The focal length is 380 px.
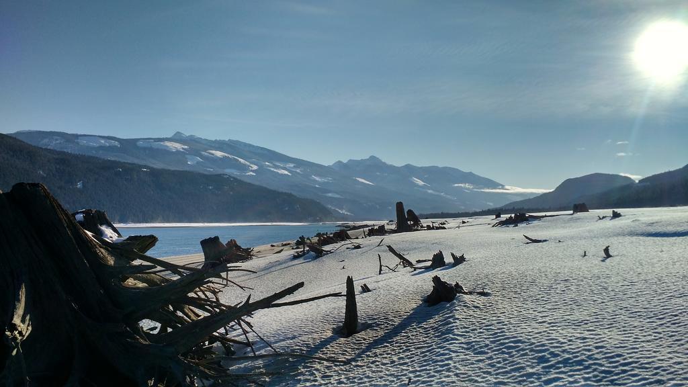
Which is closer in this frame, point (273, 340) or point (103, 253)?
point (103, 253)

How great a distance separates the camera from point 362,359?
256cm

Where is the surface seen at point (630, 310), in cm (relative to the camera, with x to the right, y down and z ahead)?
(176, 72, 232)

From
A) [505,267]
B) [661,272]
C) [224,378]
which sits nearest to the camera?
[224,378]

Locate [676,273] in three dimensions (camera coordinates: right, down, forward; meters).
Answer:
(2.59, 0.62, 2.94)

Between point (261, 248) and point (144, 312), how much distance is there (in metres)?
18.1

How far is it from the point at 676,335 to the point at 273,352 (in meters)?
2.57

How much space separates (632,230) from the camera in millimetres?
6598

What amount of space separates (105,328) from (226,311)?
0.62 metres

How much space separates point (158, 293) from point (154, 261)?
0.30m

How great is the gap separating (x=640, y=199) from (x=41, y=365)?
127 feet

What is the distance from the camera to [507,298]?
3.01 meters

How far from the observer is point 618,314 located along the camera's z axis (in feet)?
7.52

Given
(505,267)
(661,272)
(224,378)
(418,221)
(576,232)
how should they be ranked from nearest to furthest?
1. (224,378)
2. (661,272)
3. (505,267)
4. (576,232)
5. (418,221)

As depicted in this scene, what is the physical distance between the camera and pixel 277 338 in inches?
131

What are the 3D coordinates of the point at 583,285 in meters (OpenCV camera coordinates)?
(1.90, 0.73, 2.99)

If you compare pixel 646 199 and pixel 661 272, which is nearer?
pixel 661 272

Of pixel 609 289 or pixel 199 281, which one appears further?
pixel 609 289

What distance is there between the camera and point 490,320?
257cm

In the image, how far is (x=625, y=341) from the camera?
6.31ft

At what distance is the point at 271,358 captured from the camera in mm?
2902

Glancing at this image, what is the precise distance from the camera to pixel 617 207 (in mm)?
28734

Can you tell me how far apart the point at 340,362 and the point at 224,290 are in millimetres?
5995
